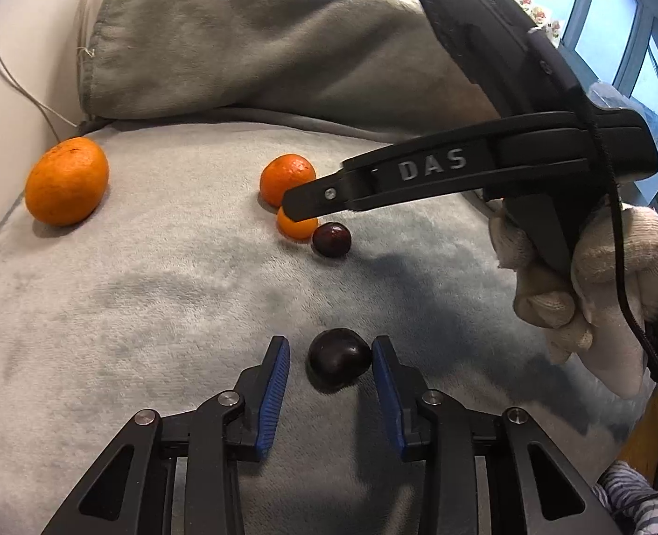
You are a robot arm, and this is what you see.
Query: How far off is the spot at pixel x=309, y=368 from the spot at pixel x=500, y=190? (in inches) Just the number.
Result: 4.3
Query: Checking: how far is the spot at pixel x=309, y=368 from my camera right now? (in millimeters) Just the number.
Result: 125
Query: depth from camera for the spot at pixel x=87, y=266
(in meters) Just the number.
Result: 0.126
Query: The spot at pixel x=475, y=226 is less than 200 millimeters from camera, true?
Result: no
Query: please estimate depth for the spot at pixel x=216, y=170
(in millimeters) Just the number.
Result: 215
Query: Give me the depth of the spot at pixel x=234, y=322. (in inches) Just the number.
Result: 5.2
